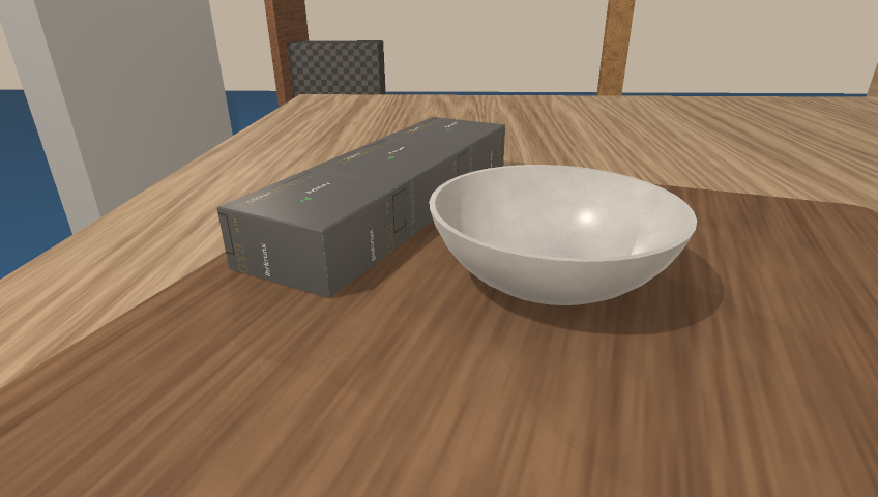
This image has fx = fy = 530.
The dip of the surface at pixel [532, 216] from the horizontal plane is 45 degrees.
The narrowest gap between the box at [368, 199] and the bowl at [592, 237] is 3 cm.
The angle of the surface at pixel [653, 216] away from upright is 26 degrees.
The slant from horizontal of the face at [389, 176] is 0 degrees.
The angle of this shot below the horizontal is 26 degrees.
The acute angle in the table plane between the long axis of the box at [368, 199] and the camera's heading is 27 degrees.
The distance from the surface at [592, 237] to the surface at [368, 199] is 14 cm.
